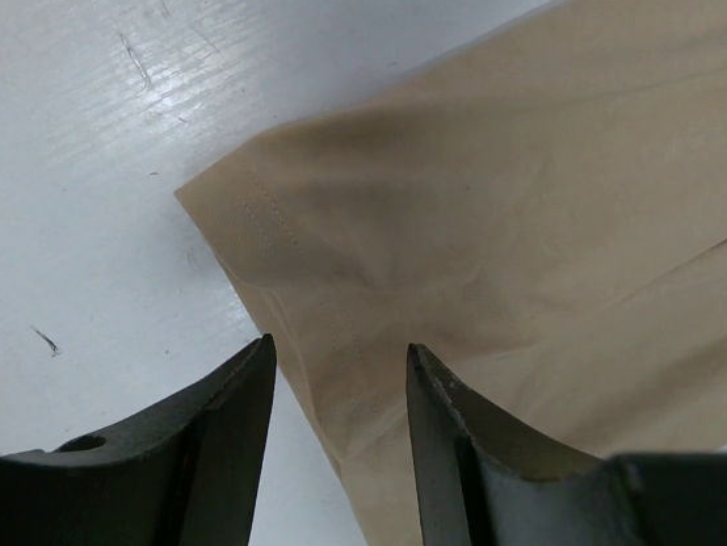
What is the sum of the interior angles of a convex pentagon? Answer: The interior angles of a convex pentagon sum to 540 degrees.
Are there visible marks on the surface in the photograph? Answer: Yes, several dark scuffs and scratches are visible on the surface.
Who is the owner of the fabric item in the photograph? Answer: The photograph does not reveal who owns the fabric item.
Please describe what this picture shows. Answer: The picture shows a piece of plain tan fabric with stitching near one edge, lying on a scuffed, pale surface, with two black gripper fingers in the foreground.
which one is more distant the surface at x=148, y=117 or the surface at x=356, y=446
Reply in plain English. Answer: the surface at x=356, y=446
